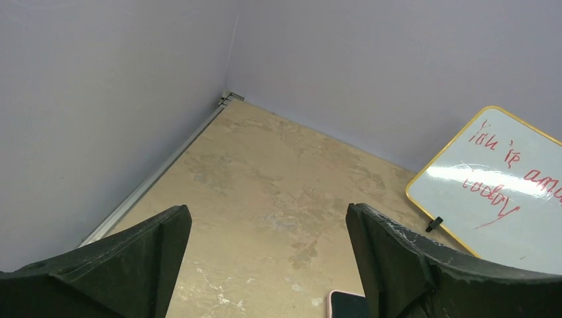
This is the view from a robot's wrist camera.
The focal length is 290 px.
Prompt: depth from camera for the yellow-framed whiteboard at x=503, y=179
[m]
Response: 0.583 meters, roughly.

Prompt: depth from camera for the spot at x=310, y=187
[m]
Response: 0.611 meters, roughly.

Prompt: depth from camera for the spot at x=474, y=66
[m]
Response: 0.623 meters, roughly.

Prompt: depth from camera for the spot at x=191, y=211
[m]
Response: 0.479 meters, roughly.

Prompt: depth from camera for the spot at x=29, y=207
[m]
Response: 0.299 meters, roughly.

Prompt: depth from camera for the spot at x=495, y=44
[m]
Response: 0.591 meters, roughly.

